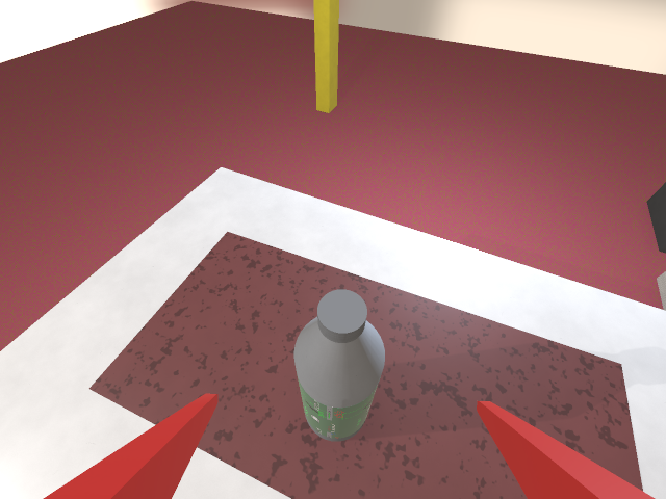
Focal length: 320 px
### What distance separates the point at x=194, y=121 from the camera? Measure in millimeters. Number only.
2553

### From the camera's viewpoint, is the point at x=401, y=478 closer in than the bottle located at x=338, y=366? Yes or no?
No

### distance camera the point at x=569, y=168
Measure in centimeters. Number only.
219.4

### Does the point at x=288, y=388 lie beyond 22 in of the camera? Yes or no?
No

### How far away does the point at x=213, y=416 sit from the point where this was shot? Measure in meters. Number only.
0.335

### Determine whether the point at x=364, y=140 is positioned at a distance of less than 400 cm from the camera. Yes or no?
Yes

